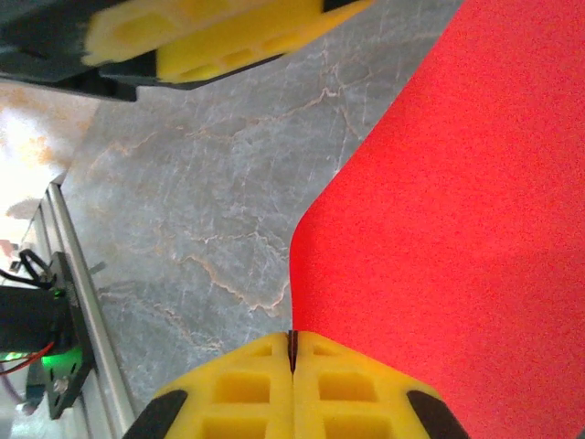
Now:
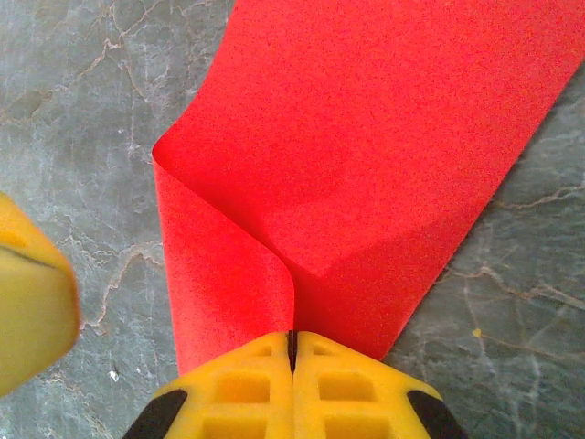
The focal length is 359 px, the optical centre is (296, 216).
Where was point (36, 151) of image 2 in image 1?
[232, 162]
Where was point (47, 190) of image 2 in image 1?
[238, 193]
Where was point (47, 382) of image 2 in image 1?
[203, 349]
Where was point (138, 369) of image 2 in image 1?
hidden
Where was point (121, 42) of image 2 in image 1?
[340, 92]
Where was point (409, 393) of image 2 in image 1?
on the gripper
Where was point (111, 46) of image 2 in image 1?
[329, 93]
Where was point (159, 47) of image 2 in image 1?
[380, 100]
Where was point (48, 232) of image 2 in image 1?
[231, 226]
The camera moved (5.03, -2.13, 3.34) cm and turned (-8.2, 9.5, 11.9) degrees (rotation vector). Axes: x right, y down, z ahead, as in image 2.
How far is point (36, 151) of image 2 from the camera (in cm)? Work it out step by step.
Same point in image 1: (232, 162)
Lens distortion: small
With the camera's turn undone = (232, 162) rotated by (8.2, -9.5, -11.9) degrees = (149, 126)
Shift in x = 149 - 36 = 113 px
Pixels from centre = 149 - 296 = -147 px
Depth = (focal length * move right - pixels from centre * move ahead) / shift = (359 * 5.03 - (-147) * 3.34) / 113 = (1805.77 - (-490.98)) / 113 = 2296.75 / 113 = 20.3 cm
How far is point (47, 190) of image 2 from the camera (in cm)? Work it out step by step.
Same point in image 1: (238, 193)
Lens distortion: small
With the camera's turn undone = (238, 193) rotated by (8.2, -9.5, -11.9) degrees = (164, 158)
Shift in x = 164 - 47 = 117 px
Pixels from centre = 164 - 296 = -132 px
Depth = (focal length * move right - pixels from centre * move ahead) / shift = (359 * 5.03 - (-132) * 3.34) / 117 = (1805.77 - (-440.88)) / 117 = 2246.65 / 117 = 19.2 cm
